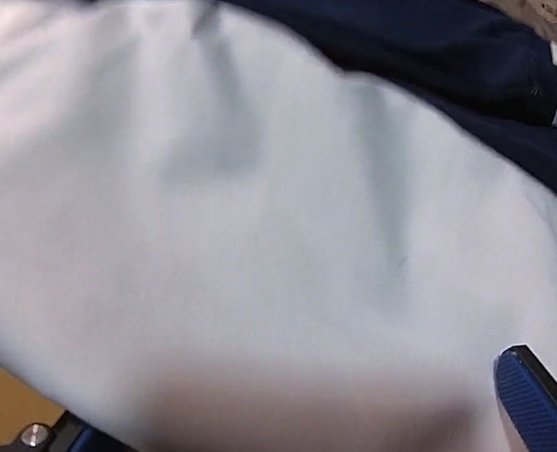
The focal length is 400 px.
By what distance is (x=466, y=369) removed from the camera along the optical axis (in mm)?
109

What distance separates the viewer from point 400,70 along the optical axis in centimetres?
17.3

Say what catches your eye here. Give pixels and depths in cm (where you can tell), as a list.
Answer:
- bed (6, 419)
- large white-and-navy fabric jacket (235, 198): 12.7 cm

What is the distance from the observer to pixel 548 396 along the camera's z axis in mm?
75

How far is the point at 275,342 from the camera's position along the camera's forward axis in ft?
0.346

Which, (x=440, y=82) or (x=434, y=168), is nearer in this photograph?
(x=434, y=168)

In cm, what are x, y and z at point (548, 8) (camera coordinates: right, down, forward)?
(41.5, -35.5, 45.5)

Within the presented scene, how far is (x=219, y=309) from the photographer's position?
10.7 centimetres

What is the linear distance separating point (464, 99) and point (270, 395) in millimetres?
164

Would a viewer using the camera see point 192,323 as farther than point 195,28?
No

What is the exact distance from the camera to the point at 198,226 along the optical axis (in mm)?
119

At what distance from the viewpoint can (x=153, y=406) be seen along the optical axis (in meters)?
0.089

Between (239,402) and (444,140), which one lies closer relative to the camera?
(239,402)

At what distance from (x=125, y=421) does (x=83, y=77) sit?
4.85 inches

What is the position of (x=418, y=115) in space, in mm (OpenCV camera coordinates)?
(59, -48, 159)

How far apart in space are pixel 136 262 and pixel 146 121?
0.174ft

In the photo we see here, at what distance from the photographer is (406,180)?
0.473ft

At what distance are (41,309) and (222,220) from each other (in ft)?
0.200
